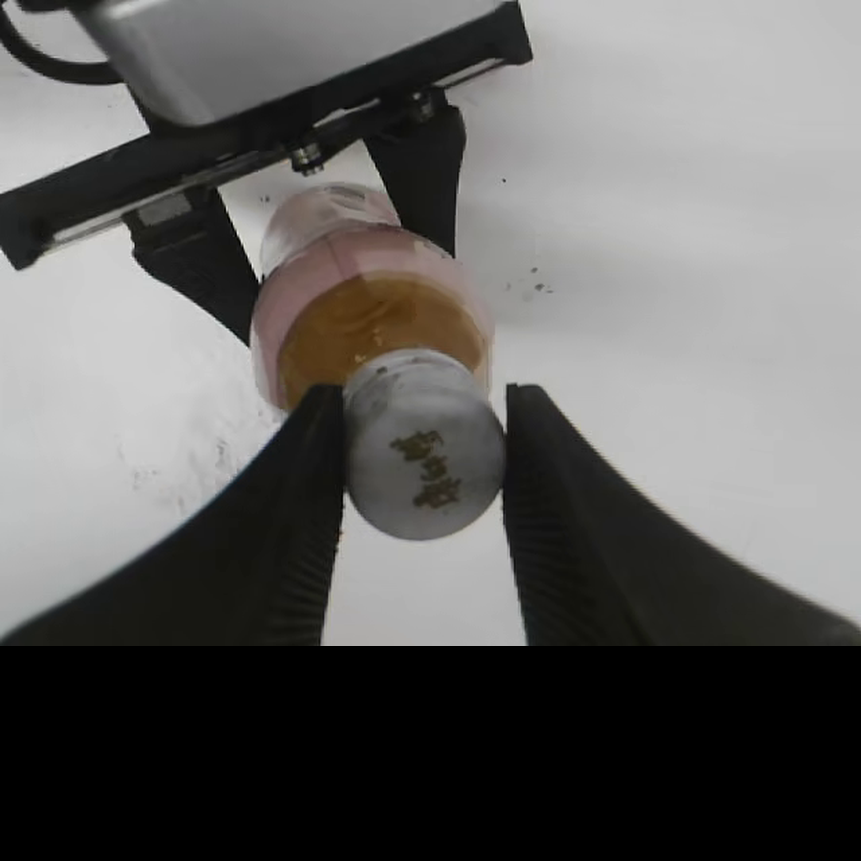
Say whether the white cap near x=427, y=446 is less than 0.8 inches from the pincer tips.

Yes

